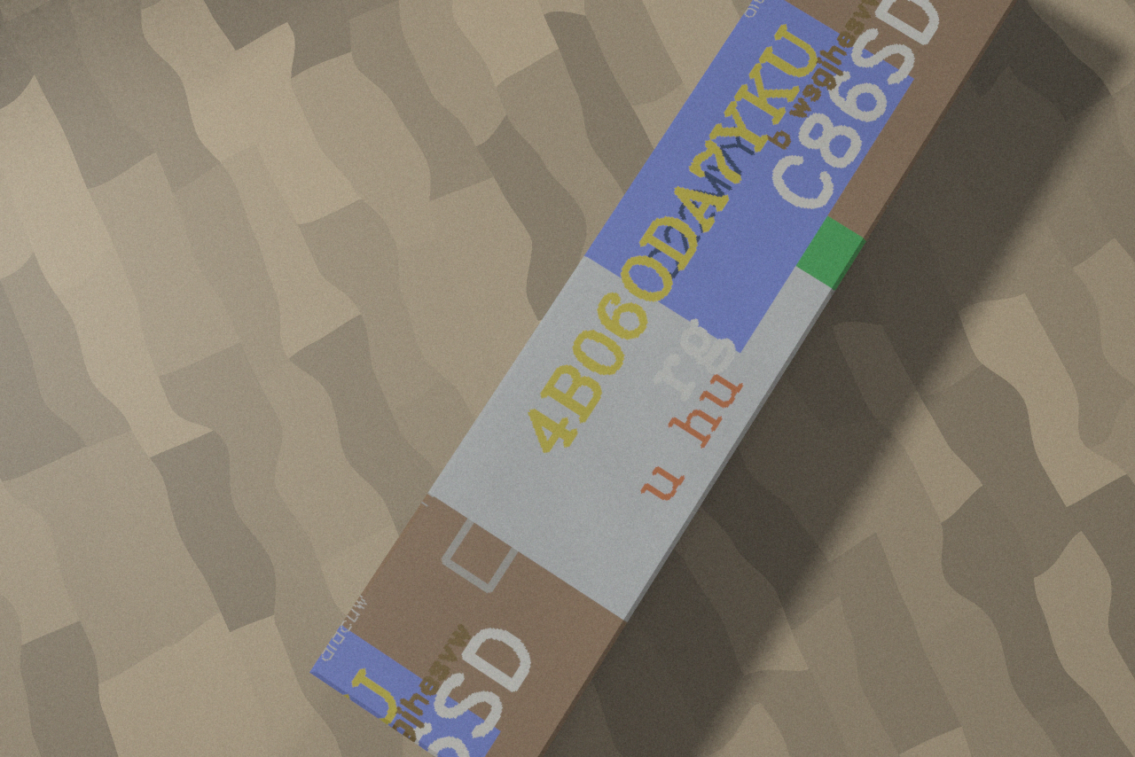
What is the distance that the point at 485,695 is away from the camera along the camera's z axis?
0.21 m

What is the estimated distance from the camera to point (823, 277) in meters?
0.22

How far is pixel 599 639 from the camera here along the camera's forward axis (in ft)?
0.70

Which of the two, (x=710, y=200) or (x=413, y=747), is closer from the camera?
(x=710, y=200)

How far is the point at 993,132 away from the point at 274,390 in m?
0.17

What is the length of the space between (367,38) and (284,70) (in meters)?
0.02

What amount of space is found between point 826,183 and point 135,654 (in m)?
0.17

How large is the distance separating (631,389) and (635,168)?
2.87 inches

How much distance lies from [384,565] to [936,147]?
15.1 centimetres

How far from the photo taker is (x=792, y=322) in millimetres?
222

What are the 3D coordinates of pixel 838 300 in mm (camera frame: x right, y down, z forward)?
(58, -17, 272)

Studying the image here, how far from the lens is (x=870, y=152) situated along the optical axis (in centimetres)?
22.7

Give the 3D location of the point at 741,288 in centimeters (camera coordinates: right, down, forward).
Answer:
(3.1, -1.6, 22.3)

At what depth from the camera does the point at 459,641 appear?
21.4 centimetres

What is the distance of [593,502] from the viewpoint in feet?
0.71

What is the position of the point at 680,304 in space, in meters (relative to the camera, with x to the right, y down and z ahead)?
(0.020, -0.013, 0.223)

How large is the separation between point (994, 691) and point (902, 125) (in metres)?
0.12

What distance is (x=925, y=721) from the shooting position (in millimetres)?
259

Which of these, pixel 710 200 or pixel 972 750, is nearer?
pixel 710 200

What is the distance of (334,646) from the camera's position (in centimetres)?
21.4

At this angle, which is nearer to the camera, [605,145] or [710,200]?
[710,200]
